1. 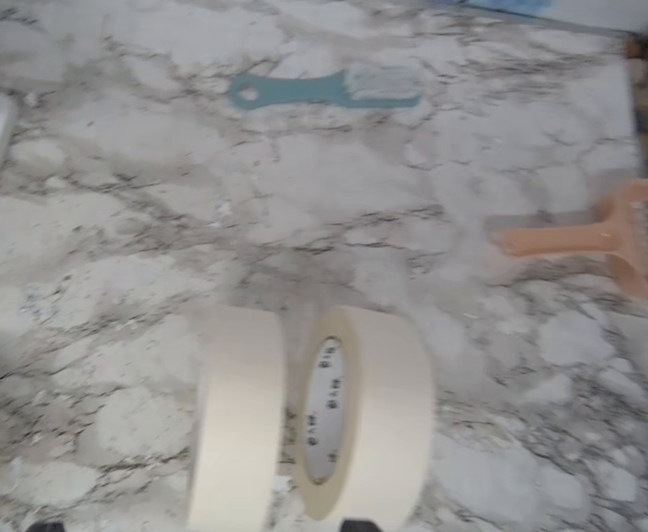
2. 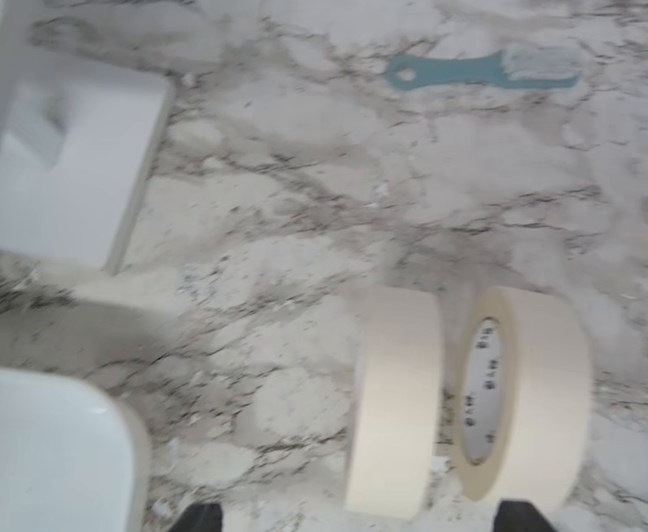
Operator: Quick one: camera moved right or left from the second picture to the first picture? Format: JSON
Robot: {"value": "right"}
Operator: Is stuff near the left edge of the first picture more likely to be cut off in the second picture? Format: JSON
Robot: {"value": "no"}
